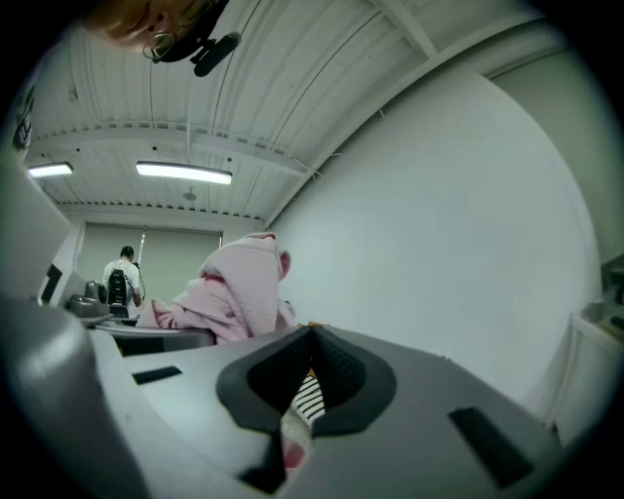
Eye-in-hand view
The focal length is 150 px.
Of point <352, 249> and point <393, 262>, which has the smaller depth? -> point <393, 262>
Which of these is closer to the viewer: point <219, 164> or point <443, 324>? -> point <443, 324>
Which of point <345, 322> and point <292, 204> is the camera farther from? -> point <292, 204>
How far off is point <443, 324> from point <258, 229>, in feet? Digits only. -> 11.3
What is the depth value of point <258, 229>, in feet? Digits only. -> 10.7
